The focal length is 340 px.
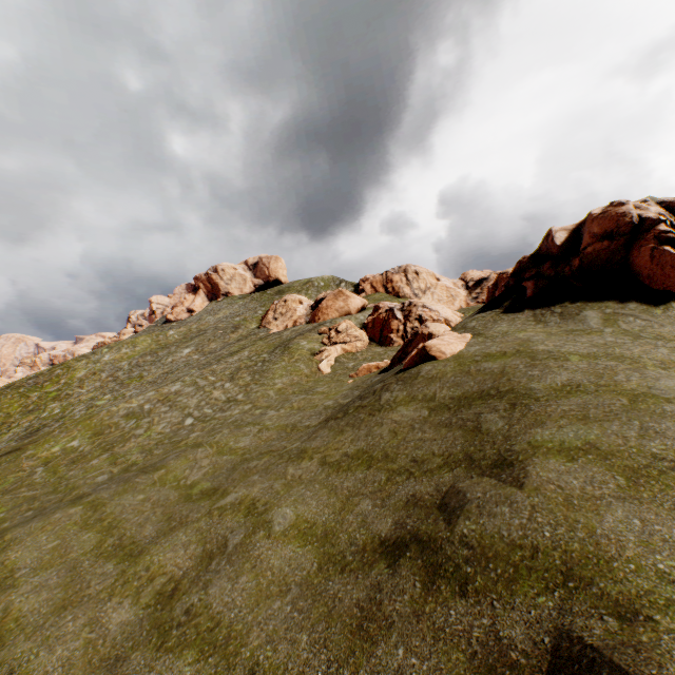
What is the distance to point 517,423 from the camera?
33.1 ft

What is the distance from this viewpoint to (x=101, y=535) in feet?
43.0

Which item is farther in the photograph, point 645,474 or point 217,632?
point 217,632

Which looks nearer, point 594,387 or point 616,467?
point 616,467

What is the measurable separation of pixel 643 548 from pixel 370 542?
5416mm

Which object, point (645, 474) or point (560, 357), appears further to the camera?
point (560, 357)

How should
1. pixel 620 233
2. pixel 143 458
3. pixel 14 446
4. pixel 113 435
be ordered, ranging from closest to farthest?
pixel 620 233
pixel 143 458
pixel 113 435
pixel 14 446

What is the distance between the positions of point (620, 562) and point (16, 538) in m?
20.0

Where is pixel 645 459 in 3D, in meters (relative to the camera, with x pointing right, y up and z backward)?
(6.51, -2.57, -7.12)

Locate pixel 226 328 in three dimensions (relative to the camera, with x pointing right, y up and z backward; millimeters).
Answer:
(-21945, 1768, -66562)

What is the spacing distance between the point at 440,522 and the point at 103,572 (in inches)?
433

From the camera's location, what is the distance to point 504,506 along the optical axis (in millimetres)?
7109

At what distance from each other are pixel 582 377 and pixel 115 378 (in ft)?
199

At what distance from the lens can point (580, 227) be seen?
21016 millimetres

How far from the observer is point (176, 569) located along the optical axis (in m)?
10.1

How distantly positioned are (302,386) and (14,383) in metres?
53.9

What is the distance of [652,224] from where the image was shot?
1675 centimetres

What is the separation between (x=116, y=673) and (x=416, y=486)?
8.17m

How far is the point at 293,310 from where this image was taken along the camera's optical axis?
200ft

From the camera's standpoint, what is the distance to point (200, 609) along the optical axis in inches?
330

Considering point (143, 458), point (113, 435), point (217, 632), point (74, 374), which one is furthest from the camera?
point (74, 374)

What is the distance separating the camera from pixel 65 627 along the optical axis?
912 cm

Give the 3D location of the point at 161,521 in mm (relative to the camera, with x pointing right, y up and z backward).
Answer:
(-6797, -7123, -13062)
